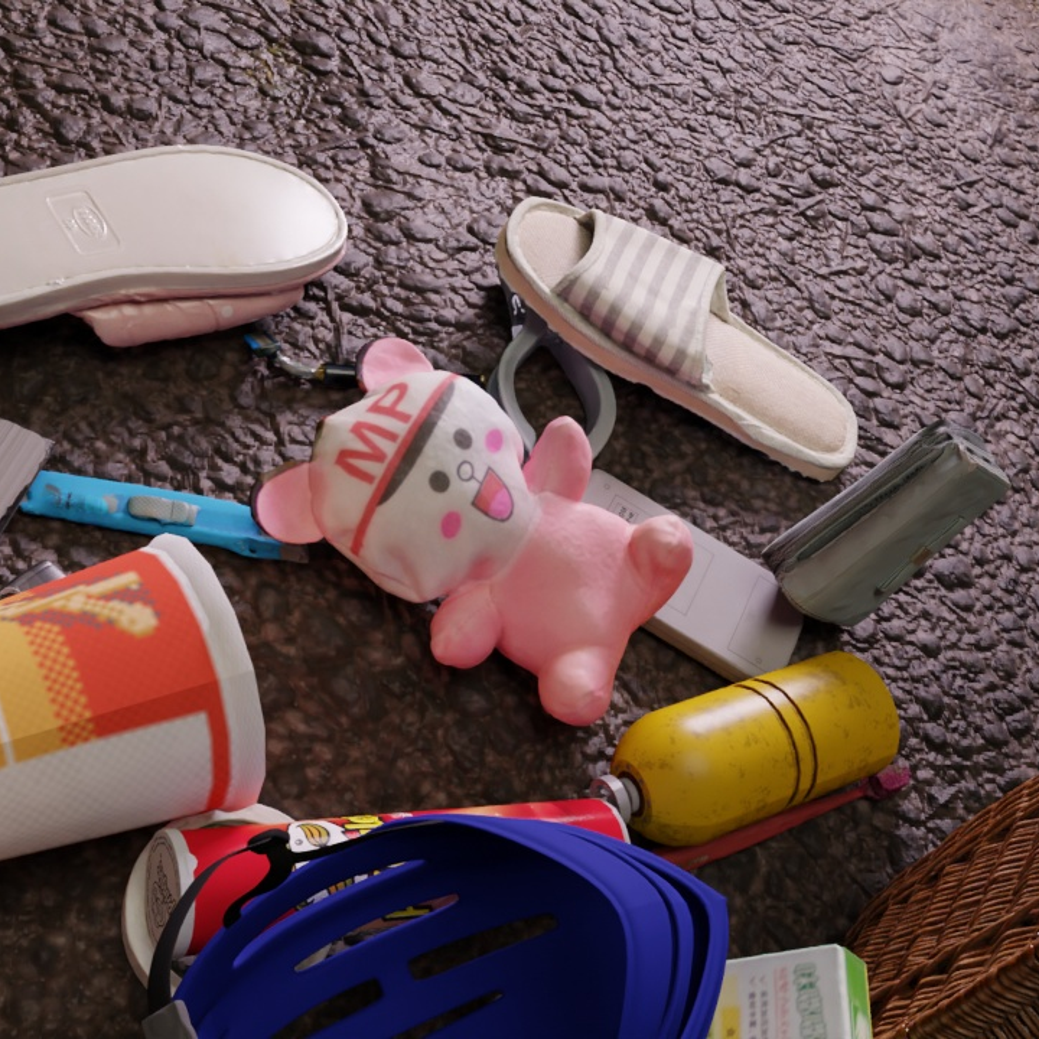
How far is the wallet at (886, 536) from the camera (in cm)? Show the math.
Opposite edges: (788, 603), (989, 452)
Real size across the view ~ 14.0 cm
Apparent size = sqrt((989 - 788)**2 + (603 - 452)**2) = 251 px
Focal length ~ 1320 px
Depth = focal length * real size / apparent size = 1320 * 14.0 / 251 = 73.6 cm
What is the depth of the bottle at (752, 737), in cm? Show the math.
Opposite edges: (615, 803), (892, 696)
Real size across the view ~ 15.3 cm
Apparent size = sqrt((892 - 615)**2 + (803 - 696)**2) = 297 px
Depth = focal length * real size / apparent size = 1320 * 15.3 / 297 = 68.0 cm
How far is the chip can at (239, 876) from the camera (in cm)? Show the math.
Opposite edges: (122, 940), (610, 803)
Real size across the view ~ 22.4 cm
Apparent size = sqrt((610 - 122)**2 + (940 - 803)**2) = 507 px
Depth = focal length * real size / apparent size = 1320 * 22.4 / 507 = 58.3 cm
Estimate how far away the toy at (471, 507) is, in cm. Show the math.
Opposite edges: (278, 470), (602, 714)
Real size across the view ~ 21.1 cm
Apparent size = sqrt((602 - 278)**2 + (714 - 470)**2) = 406 px
Depth = focal length * real size / apparent size = 1320 * 21.1 / 406 = 68.6 cm
